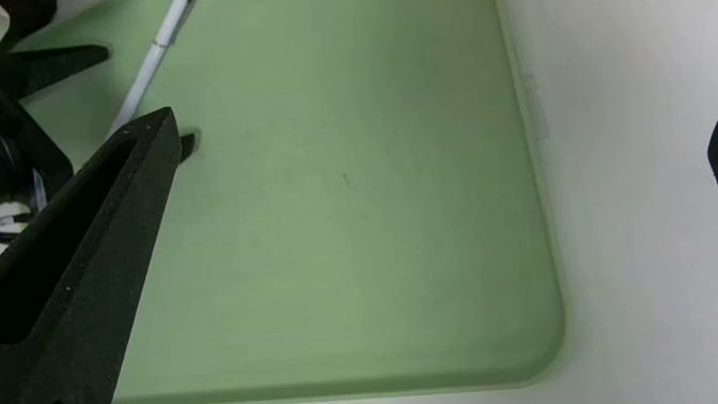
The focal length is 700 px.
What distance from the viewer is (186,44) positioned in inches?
17.00

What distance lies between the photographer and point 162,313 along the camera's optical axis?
45.6cm

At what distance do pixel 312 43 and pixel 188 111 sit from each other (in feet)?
0.33

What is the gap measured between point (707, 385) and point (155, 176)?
26.7 centimetres

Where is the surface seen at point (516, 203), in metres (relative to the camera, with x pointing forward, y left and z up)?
(0.330, -0.076, 0.000)

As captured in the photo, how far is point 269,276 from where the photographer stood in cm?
40.9

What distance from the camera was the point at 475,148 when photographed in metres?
0.34

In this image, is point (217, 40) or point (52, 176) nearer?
point (52, 176)

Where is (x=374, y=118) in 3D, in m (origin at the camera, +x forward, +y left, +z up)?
(0.367, -0.009, 0.045)

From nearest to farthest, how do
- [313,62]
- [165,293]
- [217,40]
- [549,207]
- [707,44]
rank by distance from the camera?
[707,44]
[549,207]
[313,62]
[217,40]
[165,293]

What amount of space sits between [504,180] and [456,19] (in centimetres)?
8.3

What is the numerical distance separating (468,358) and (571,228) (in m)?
0.08

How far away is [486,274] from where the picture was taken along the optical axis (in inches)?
13.38

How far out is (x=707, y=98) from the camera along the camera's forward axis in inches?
11.20

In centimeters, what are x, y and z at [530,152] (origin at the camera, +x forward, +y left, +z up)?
(32.2, -8.1, 2.4)

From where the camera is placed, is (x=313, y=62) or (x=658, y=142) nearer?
(x=658, y=142)

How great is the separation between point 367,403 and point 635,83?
0.21 m

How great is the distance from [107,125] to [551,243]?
1.013ft

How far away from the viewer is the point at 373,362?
1.235 ft

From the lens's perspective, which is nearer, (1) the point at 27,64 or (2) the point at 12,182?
(2) the point at 12,182

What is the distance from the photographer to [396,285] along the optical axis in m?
0.37

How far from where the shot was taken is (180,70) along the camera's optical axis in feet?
1.43

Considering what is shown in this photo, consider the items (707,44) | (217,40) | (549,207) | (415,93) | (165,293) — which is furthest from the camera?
(165,293)
